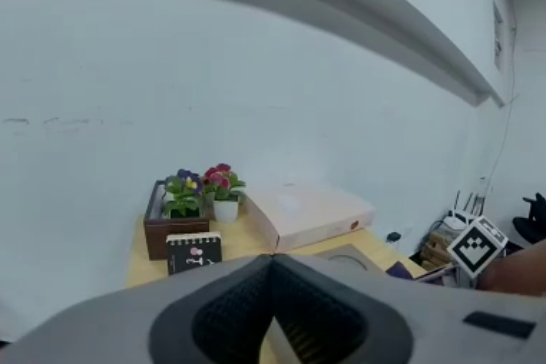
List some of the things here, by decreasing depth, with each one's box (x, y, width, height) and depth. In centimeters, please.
green potted plant: [203, 163, 42, 59], 51.7 cm
white cardboard box: [245, 183, 129, 69], 50.6 cm
green potted plant: [163, 169, 40, 50], 42.4 cm
brown wooden planter box: [143, 181, 66, 80], 36.9 cm

